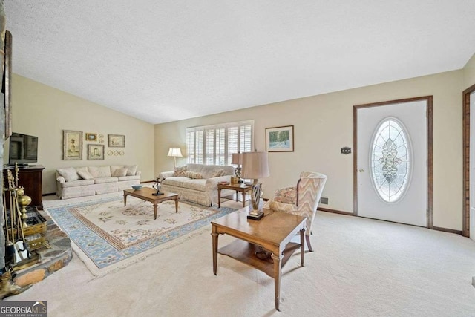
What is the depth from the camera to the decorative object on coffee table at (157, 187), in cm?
384.4
